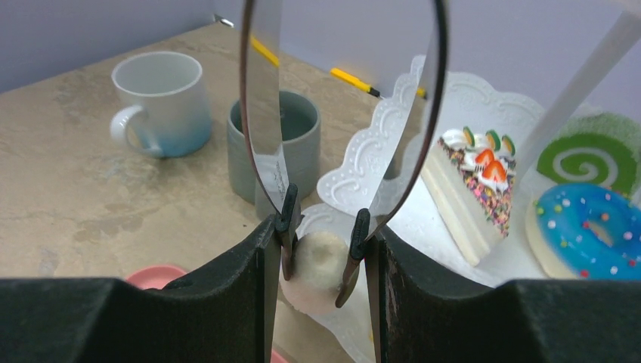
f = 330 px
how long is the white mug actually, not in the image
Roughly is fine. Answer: The maximum extent of the white mug is roughly 12 cm.
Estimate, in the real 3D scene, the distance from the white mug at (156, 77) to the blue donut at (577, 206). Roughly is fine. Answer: Straight-line distance, the white mug at (156, 77) to the blue donut at (577, 206): 41 cm.
